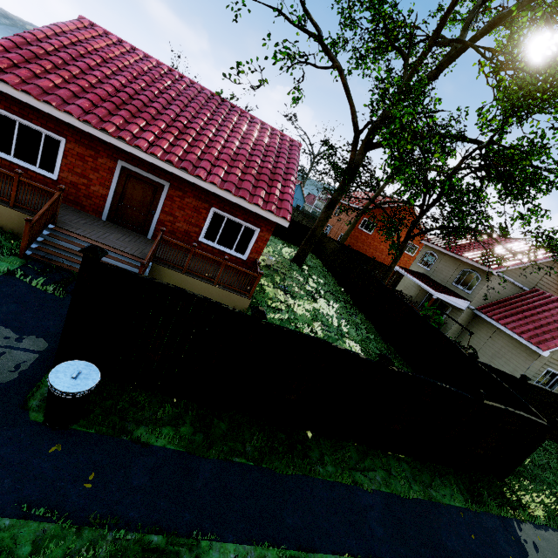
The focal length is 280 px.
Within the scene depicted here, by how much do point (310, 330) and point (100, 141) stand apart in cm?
1024

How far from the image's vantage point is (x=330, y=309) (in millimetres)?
15547

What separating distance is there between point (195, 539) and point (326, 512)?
2524mm

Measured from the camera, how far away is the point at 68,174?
9.52 meters

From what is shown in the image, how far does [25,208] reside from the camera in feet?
26.3

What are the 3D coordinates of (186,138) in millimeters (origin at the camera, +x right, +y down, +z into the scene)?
(-3378, -5122, 10148)

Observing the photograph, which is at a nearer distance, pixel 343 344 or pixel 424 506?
pixel 424 506

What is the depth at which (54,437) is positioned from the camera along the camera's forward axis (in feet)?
14.1

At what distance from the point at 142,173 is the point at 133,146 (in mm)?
1025

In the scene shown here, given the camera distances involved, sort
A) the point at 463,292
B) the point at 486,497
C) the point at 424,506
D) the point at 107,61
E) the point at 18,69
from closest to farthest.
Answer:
1. the point at 424,506
2. the point at 486,497
3. the point at 18,69
4. the point at 107,61
5. the point at 463,292

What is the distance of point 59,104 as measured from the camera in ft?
27.5

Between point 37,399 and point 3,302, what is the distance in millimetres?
2710

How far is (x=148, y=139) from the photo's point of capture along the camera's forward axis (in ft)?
30.3

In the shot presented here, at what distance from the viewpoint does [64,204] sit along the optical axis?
9.78 metres

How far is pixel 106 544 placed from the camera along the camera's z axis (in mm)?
3549

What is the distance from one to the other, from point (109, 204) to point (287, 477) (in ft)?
33.2

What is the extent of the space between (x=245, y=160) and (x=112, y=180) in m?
4.88

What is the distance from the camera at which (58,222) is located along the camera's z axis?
8445 millimetres

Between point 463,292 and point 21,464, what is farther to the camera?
point 463,292

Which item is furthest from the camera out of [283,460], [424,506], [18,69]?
[18,69]

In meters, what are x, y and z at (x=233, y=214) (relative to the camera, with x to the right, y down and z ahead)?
(-1.76, -2.50, 10.72)

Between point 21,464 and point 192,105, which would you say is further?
point 192,105

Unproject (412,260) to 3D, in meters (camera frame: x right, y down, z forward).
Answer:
(17.82, -2.50, 37.16)
